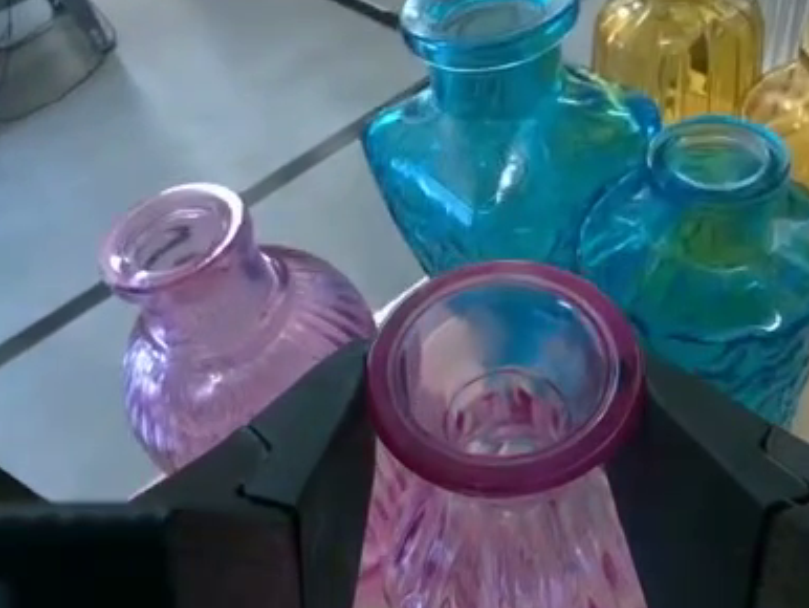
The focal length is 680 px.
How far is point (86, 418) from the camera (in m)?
1.399
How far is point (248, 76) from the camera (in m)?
2.268
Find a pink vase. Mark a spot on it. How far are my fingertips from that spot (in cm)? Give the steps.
Where the fingertips would meet: at (497, 375), depth ≈ 11.0 cm
Pink vase: at (506, 363), depth ≈ 10.3 cm
Forward = object depth − fingertip depth = 10.3 − 11.0 = -0.7 cm
Right of the fingertips ≈ 0.1 cm
Down from the fingertips ≈ -0.3 cm
Straight-line distance = √(forward² + right² + down²) = √((-0.7)² + 0.1² + (-0.3)²) = 0.8 cm
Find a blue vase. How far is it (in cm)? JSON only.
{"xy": [711, 242], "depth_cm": 15.1}
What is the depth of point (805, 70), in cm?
19.3
